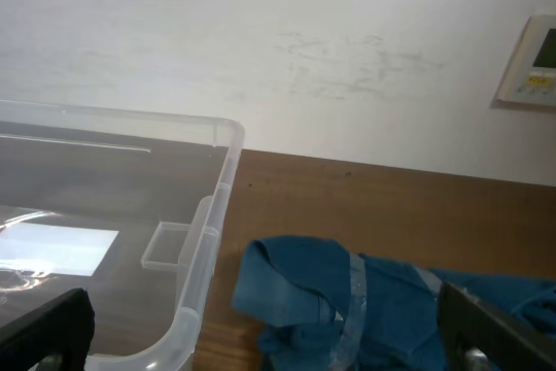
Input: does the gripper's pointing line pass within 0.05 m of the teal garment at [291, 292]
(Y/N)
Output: N
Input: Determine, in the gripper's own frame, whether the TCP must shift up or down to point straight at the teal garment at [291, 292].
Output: down
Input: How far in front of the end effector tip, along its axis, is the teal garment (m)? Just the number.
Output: 0.118
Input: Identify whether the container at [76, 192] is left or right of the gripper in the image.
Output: left
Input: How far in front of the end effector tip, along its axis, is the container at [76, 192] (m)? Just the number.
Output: 0.274
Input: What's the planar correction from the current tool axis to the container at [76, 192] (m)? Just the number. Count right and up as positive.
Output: (-0.205, -0.098)
